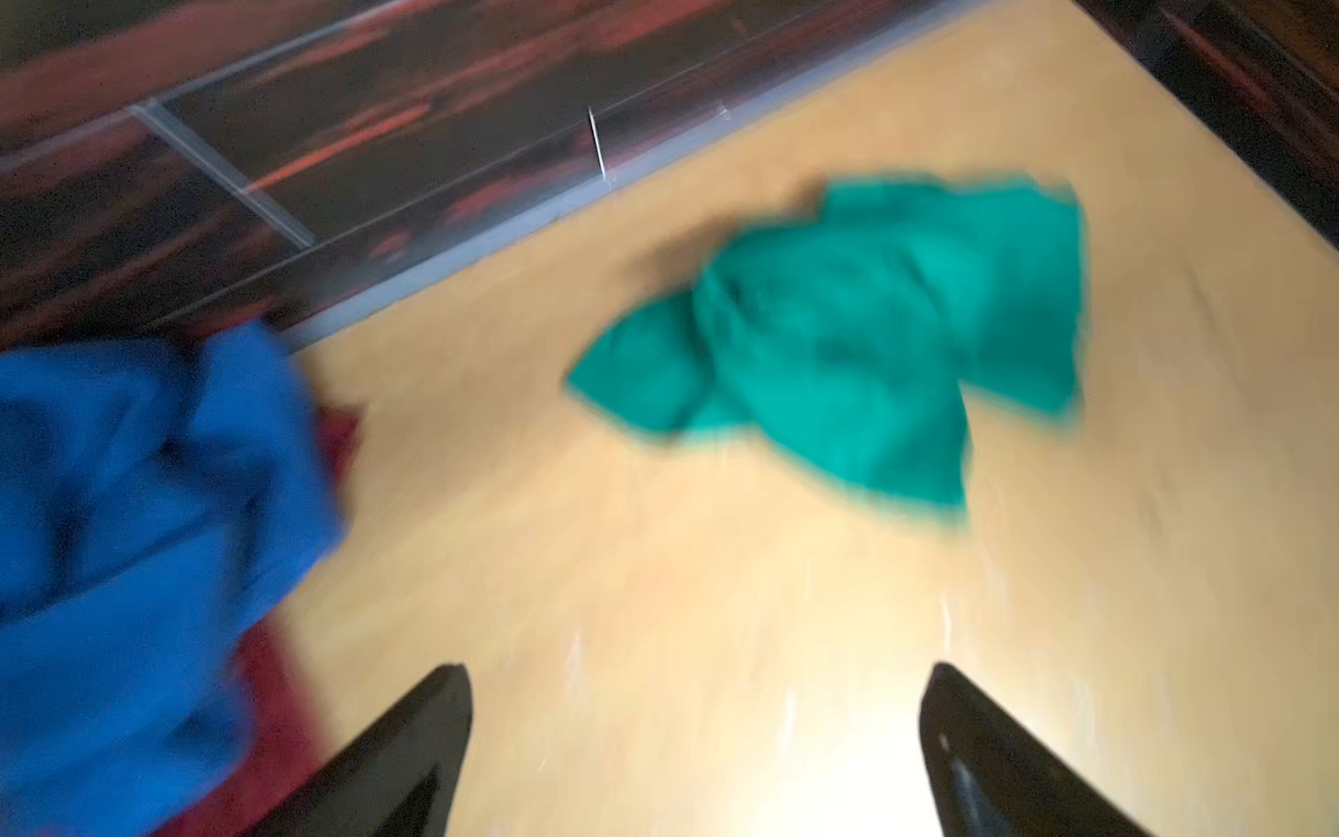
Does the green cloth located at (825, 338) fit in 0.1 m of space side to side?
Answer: No
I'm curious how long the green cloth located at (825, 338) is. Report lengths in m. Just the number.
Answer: 0.341
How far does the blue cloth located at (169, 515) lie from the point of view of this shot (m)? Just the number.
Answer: 0.257
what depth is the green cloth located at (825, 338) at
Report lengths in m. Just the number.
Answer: 0.315
